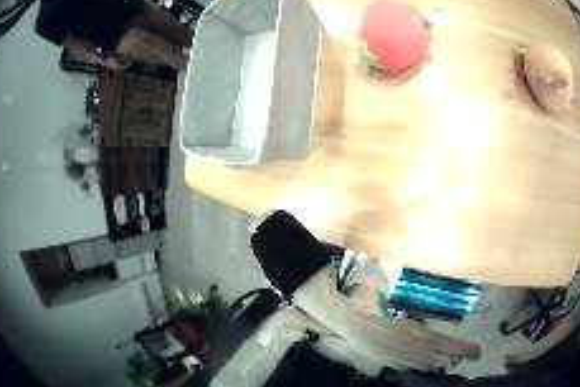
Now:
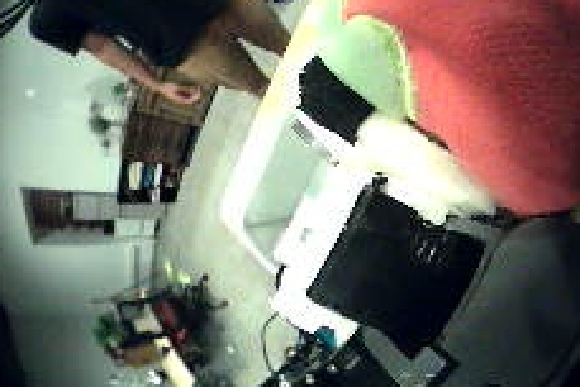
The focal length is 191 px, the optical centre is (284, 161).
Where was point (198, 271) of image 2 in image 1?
[207, 286]
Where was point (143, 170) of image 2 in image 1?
[126, 203]
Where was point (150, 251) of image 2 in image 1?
[158, 285]
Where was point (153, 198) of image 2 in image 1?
[143, 228]
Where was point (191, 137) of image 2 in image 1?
[162, 159]
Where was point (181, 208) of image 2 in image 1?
[172, 231]
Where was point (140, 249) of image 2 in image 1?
[147, 284]
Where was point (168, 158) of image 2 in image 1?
[146, 184]
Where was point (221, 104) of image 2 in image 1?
[181, 119]
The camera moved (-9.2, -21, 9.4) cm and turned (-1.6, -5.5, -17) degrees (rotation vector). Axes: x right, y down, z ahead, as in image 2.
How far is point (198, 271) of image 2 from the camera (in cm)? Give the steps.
In image 1: (207, 286)
Lens distortion: too large to triangulate
Depth by eye ≈ 194.4 cm
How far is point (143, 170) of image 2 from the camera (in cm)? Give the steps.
In image 1: (126, 203)
Lens distortion: too large to triangulate
Depth by eye ≈ 196.5 cm
